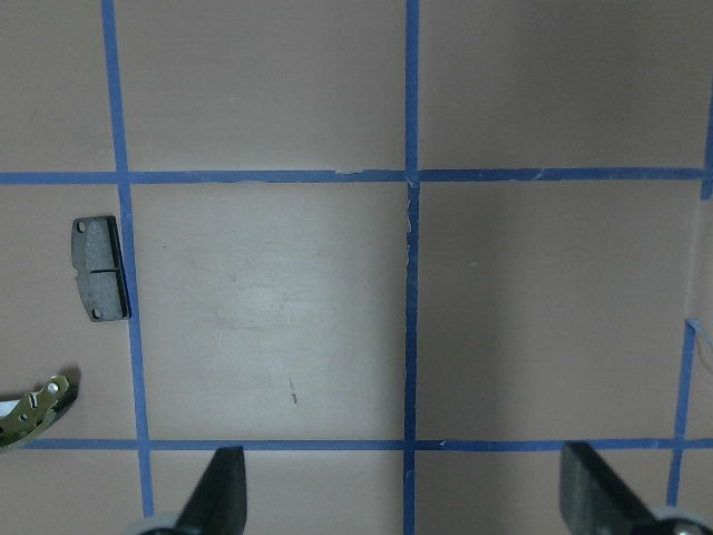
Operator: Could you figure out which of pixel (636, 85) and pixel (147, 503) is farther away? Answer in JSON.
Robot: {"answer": "pixel (147, 503)"}
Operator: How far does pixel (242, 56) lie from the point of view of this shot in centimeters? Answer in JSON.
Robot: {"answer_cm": 41.3}
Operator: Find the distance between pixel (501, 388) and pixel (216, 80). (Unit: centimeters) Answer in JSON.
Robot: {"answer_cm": 35.5}
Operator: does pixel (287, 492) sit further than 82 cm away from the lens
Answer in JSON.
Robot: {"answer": false}
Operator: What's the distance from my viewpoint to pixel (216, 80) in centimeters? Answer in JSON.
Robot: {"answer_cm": 41.6}
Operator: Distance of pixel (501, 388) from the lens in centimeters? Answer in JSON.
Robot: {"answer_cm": 45.7}
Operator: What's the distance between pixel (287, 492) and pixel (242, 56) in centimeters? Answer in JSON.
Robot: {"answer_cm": 38.2}
